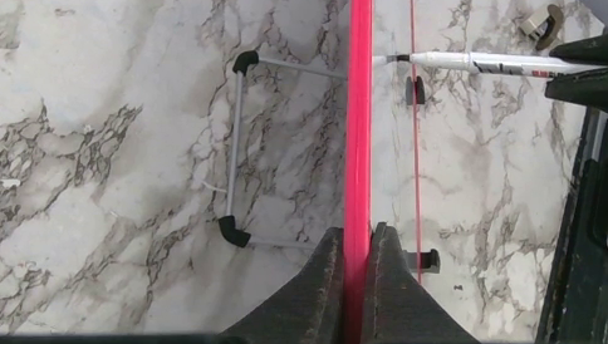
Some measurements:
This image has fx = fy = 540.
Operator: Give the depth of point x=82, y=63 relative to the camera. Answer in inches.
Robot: From the viewpoint of this photo, point x=82, y=63 is 15.3 in away.
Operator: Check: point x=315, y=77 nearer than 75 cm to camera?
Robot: yes
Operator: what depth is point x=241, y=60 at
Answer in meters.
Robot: The camera is separated from point x=241, y=60 by 0.441 m.
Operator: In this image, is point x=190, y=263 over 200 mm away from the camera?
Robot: yes
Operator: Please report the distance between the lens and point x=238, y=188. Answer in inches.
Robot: In camera coordinates, point x=238, y=188 has a depth of 15.8 in.
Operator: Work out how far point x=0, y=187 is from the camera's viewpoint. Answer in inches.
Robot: Point x=0, y=187 lies at roughly 13.4 in from the camera.
